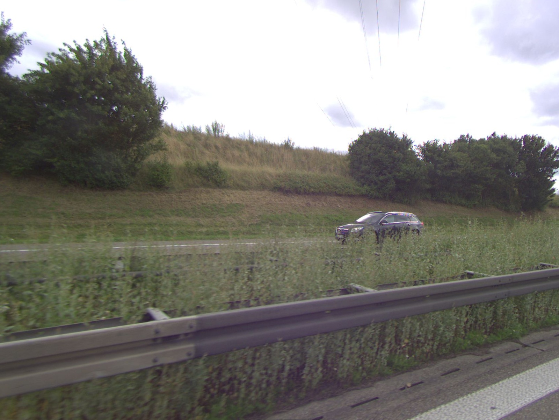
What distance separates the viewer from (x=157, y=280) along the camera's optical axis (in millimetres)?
3952

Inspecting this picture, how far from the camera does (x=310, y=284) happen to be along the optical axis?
139 inches

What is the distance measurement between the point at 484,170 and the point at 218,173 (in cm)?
2642

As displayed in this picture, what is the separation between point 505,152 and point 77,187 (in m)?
38.5

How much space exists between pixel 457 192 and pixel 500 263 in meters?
33.4

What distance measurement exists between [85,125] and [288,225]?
11.8 meters

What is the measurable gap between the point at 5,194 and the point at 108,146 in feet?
16.2

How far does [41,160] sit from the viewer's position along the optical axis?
1920 centimetres

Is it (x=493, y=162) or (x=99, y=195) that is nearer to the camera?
(x=99, y=195)

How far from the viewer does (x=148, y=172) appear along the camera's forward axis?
835 inches

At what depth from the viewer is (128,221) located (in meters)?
17.3

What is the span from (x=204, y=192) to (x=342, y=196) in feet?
37.0

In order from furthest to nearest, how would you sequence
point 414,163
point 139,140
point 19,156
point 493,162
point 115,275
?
point 493,162 > point 414,163 > point 139,140 > point 19,156 > point 115,275

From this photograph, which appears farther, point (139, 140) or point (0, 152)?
point (139, 140)

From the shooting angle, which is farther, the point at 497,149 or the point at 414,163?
the point at 497,149

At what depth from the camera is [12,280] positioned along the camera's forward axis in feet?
12.4

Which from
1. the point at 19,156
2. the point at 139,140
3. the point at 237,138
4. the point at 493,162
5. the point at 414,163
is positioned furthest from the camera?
the point at 493,162

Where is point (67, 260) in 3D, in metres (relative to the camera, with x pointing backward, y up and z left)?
(-3.81, -0.52, 2.29)

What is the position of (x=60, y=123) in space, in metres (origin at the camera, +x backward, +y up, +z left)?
(-16.91, 4.00, 10.47)

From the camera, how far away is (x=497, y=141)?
120ft

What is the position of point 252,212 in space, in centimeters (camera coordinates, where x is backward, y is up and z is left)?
(-2140, -15, 164)

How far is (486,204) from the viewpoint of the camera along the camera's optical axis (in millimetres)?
36692

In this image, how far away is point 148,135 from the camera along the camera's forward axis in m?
20.2
